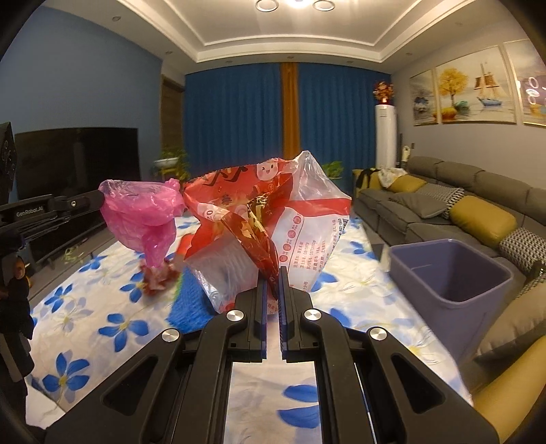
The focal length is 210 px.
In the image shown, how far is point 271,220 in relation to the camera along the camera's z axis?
0.137 m

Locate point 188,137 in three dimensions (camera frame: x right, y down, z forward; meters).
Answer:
(-1.444, -1.482, 3.254)

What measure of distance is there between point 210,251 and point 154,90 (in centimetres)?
304.8

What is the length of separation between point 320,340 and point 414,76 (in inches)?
142.70

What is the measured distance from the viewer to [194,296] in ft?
0.969

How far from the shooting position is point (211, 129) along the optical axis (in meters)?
3.209

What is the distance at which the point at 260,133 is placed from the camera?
3.194 m

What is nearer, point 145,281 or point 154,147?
point 145,281

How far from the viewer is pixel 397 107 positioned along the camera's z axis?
2736 mm

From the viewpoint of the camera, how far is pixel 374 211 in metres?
2.129

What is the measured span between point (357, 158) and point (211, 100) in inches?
105.03

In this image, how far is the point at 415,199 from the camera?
1637 millimetres

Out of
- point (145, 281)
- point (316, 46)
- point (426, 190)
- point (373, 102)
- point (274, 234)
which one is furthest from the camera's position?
point (373, 102)

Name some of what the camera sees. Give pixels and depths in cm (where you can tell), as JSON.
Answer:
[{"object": "grey sofa", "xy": [428, 232], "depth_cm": 121.4}, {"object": "red-and-clear printed bag", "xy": [273, 219]}, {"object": "empty purple bin", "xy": [450, 273]}, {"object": "counter", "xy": [345, 290], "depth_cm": 35.6}]

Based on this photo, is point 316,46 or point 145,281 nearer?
point 145,281

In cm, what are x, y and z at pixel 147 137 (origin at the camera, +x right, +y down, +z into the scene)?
(-154.9, -107.3, 214.5)

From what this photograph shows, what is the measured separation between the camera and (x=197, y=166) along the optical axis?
11.177 feet

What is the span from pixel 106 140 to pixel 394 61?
3884mm
